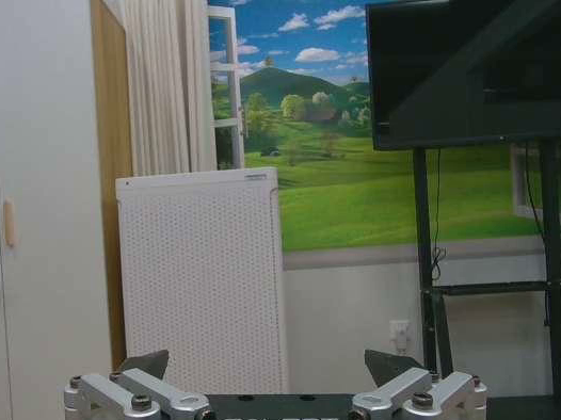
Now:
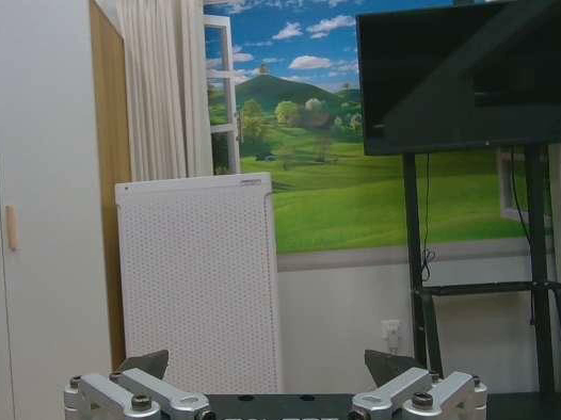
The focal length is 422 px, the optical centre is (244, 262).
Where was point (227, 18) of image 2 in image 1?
[232, 9]
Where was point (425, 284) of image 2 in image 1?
[435, 283]
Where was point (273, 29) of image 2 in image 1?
[279, 20]
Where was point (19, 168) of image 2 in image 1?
[18, 163]
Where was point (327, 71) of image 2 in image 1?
[335, 64]
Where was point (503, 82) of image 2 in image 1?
[519, 74]
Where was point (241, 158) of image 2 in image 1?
[246, 153]
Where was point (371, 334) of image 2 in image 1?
[379, 334]
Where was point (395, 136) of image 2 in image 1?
[405, 131]
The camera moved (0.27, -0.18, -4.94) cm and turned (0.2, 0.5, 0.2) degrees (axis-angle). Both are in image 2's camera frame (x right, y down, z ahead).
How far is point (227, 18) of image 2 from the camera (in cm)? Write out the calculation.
Same point in image 1: (232, 9)
Lens distortion: small
Without the rotation = (232, 9) rotated by (-0.2, -0.5, -0.2) degrees = (227, 11)
Shift in y = 11 - 18 = -7 px, too small to triangulate
Depth ≈ 194.7 cm
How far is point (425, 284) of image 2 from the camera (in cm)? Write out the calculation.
Same point in image 1: (435, 283)
Lens distortion: small
Without the rotation = (435, 283) rotated by (-0.2, -0.5, -0.2) degrees = (431, 284)
Shift in x = 431 - 425 = 6 px, too small to triangulate
Depth ≈ 190.2 cm
